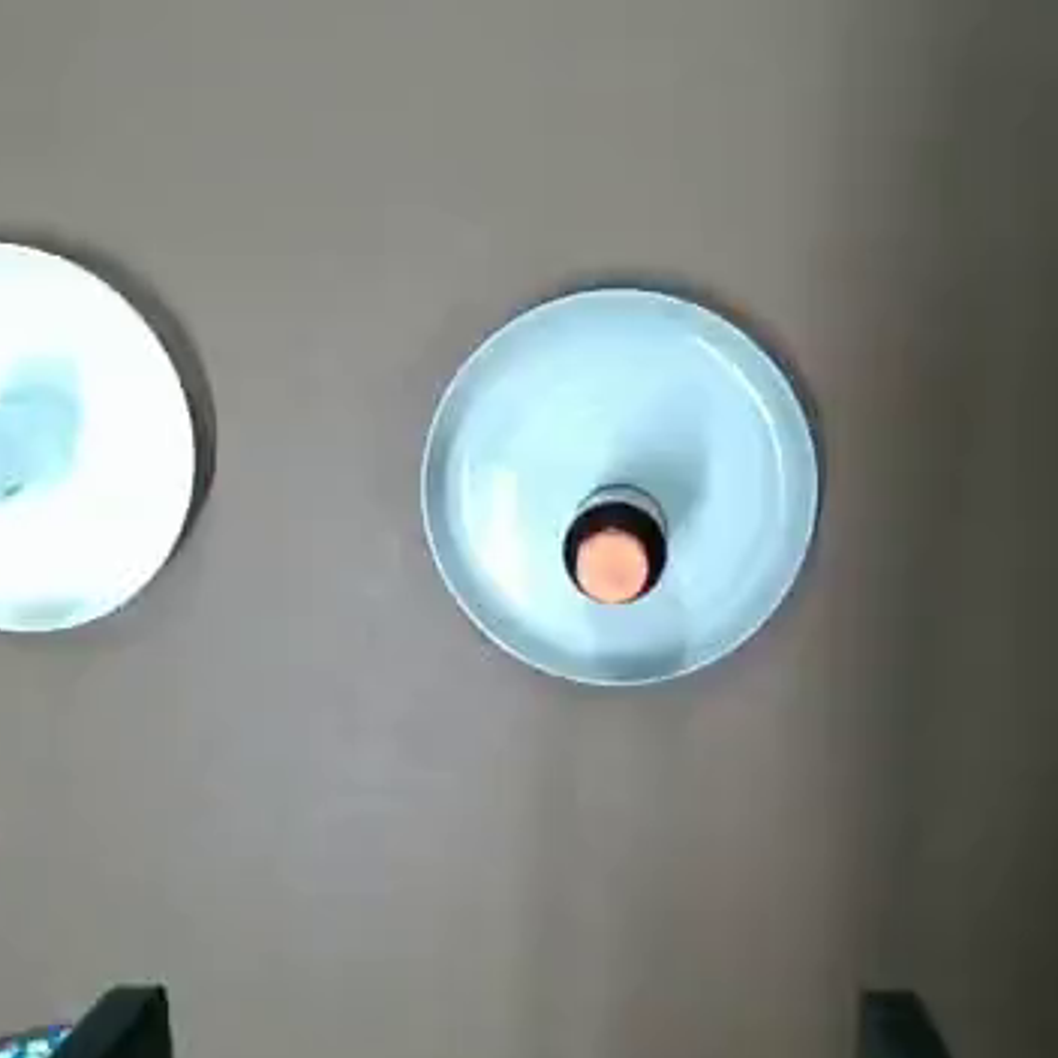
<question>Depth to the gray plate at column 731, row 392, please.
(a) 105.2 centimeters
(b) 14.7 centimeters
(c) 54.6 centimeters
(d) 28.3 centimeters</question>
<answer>(c)</answer>
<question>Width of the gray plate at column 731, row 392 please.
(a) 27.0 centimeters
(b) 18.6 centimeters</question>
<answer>(b)</answer>
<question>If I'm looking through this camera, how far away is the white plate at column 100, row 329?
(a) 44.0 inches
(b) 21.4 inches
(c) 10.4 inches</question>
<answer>(b)</answer>
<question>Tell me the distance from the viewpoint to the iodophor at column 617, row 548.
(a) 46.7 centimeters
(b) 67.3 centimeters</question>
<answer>(a)</answer>
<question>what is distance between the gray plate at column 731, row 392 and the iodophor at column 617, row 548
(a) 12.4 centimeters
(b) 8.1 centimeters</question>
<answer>(a)</answer>
